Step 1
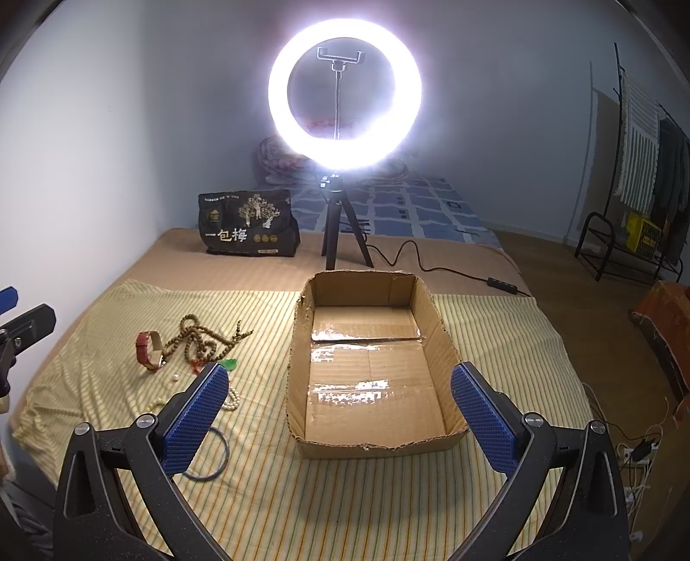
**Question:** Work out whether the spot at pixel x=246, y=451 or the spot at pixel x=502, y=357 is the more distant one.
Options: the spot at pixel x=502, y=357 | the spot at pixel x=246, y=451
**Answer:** the spot at pixel x=502, y=357

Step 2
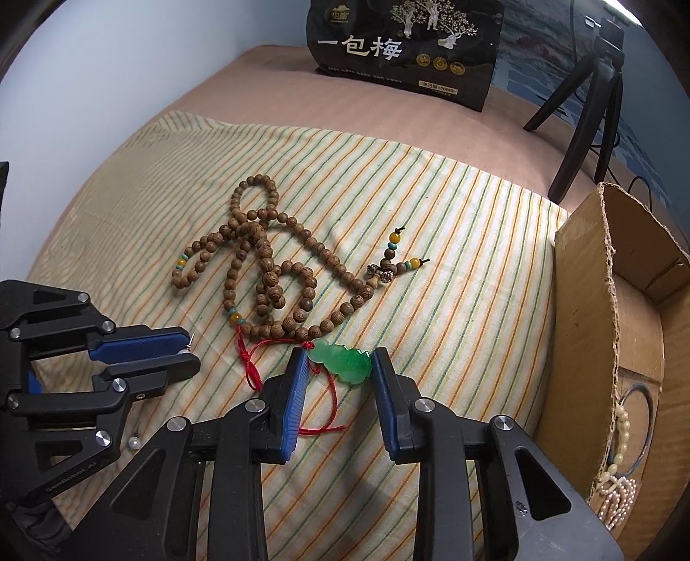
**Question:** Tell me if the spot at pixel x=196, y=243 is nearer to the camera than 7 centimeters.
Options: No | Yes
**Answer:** No

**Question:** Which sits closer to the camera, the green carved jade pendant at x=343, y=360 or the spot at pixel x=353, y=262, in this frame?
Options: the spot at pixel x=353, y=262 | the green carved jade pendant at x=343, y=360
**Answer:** the green carved jade pendant at x=343, y=360

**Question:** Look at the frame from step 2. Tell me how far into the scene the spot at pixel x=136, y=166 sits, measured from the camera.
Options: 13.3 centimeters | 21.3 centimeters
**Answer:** 21.3 centimeters

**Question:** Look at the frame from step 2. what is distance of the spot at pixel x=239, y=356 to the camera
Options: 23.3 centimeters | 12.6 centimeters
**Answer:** 12.6 centimeters

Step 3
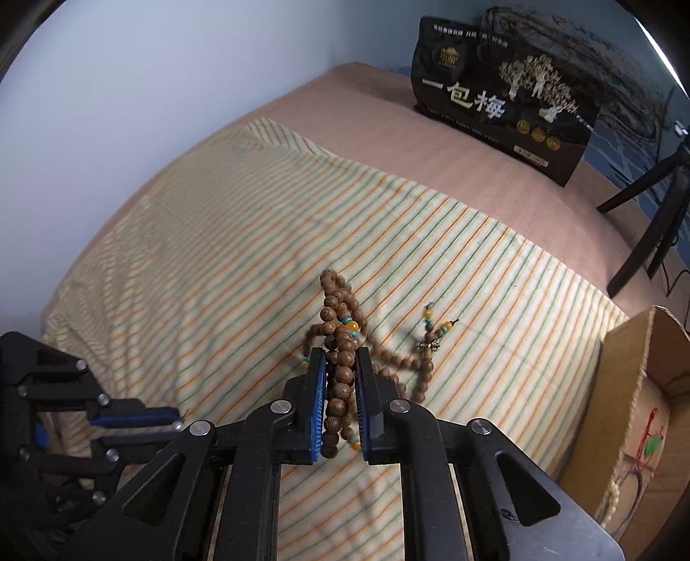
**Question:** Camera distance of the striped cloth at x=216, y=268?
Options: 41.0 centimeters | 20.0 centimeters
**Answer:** 20.0 centimeters

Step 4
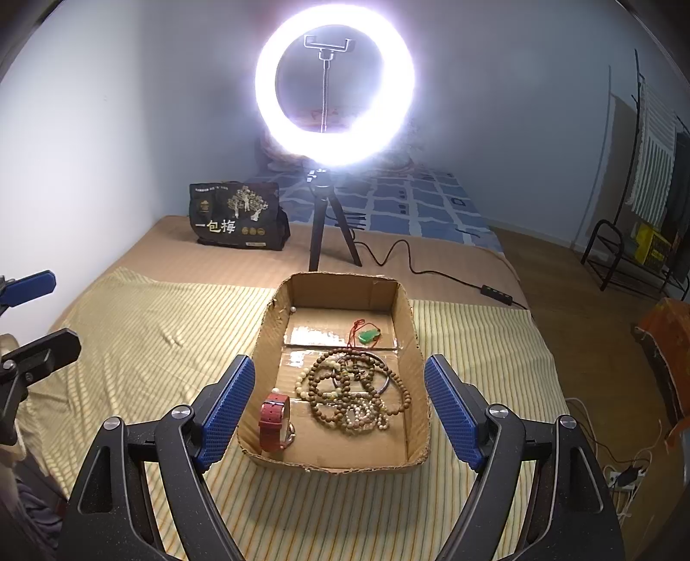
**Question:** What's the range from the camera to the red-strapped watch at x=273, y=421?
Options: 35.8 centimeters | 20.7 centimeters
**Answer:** 20.7 centimeters

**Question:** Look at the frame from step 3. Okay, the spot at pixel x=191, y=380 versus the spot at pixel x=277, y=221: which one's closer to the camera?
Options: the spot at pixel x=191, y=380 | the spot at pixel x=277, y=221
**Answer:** the spot at pixel x=191, y=380

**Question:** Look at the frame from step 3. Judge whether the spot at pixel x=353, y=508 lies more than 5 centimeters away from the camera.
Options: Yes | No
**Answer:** Yes

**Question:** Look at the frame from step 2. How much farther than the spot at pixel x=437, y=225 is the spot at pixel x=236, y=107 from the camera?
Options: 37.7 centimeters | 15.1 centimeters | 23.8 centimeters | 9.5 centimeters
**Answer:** 9.5 centimeters

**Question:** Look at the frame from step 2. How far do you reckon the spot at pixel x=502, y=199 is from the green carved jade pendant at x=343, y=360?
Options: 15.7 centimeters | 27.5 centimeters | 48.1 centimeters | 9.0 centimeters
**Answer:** 15.7 centimeters

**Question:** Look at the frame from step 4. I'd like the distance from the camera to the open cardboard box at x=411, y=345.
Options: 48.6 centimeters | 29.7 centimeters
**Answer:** 29.7 centimeters

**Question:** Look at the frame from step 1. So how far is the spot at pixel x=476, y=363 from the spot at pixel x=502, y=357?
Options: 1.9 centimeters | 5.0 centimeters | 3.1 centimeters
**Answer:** 5.0 centimeters

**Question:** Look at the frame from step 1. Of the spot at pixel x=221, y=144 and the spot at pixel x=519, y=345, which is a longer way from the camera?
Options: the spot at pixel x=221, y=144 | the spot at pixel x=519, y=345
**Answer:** the spot at pixel x=221, y=144

